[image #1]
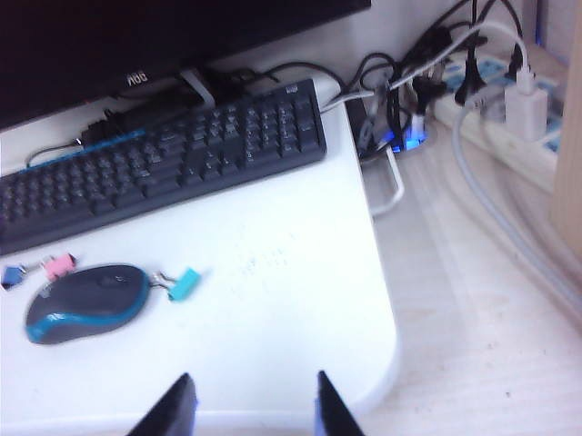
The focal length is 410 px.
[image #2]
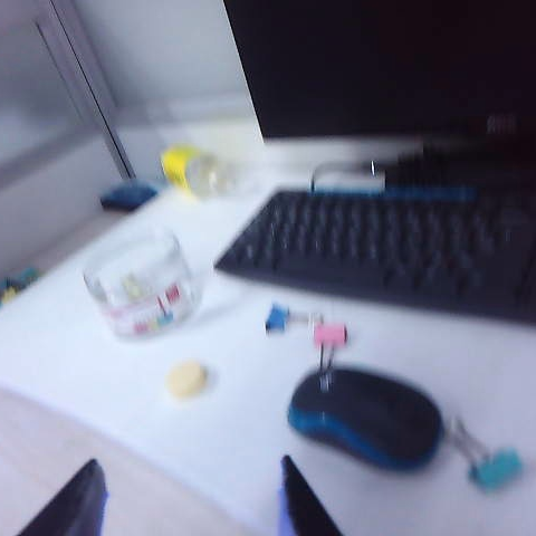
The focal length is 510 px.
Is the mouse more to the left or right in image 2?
right

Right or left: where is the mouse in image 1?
left

